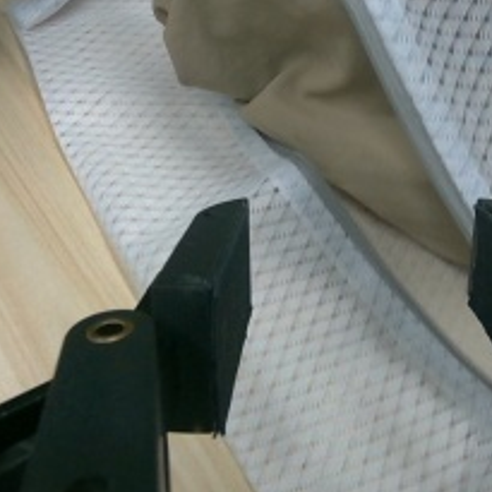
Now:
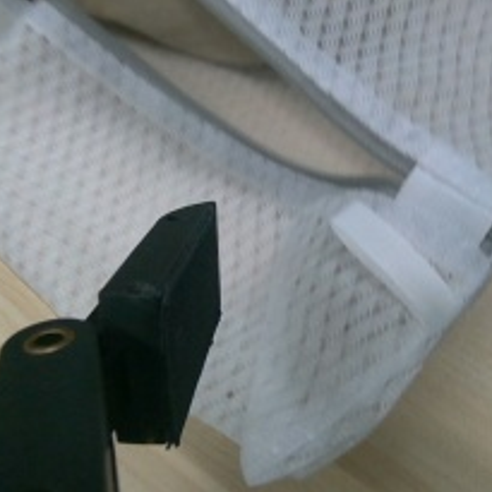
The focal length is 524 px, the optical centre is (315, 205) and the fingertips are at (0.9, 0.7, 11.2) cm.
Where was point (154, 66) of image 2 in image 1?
[372, 241]
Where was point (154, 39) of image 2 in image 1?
[379, 216]
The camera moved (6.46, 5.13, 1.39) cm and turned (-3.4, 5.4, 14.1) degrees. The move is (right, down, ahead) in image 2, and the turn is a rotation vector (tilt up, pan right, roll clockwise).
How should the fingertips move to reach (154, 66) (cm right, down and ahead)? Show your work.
Same point in image 1: (372, 241)
Lens distortion: small
Corrected for the turn = (372, 241) rotated by (3.4, -5.4, -14.1) degrees = (326, 201)
Shift in x = 326 - 154 = 172 px
Pixels from centre = 326 - 315 = 11 px
Depth = (focal length * move right - pixels from centre * move ahead) / shift = (524 * 6.46 - 11 * 1.39) / 172 = (3385.04 - 15.29) / 172 = 3369.75 / 172 = 19.6 cm
Right of the camera = (x - centre x) * depth / focal length = (154 - 315) * 19.6 / 524 = -6.0 cm
Down from the camera = (y - centre y) * depth / focal length = (66 - 205) * 19.6 / 524 = -5.2 cm
Offset = (right, down, depth) - fingertips = (-6.0, -5.2, 19.6) - (0.9, 0.7, 11.2) = (-6.9, -5.9, 8.4) cm
Between the fingers? no
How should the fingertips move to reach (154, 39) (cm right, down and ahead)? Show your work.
Same point in image 1: (379, 216)
Lens distortion: small
Corrected for the turn = (379, 216) rotated by (3.4, -5.4, -14.1) degrees = (327, 175)
Shift in x = 327 - 154 = 173 px
Pixels from centre = 327 - 315 = 12 px
Depth = (focal length * move right - pixels from centre * move ahead) / shift = (524 * 6.46 - 12 * 1.39) / 173 = (3385.04 - 16.68) / 173 = 3368.36 / 173 = 19.5 cm
Right of the camera = (x - centre x) * depth / focal length = (154 - 315) * 19.5 / 524 = -6.0 cm
Down from the camera = (y - centre y) * depth / focal length = (39 - 205) * 19.5 / 524 = -6.2 cm
Offset = (right, down, depth) - fingertips = (-6.0, -6.2, 19.5) - (0.9, 0.7, 11.2) = (-6.9, -6.9, 8.3) cm
Between the fingers? no
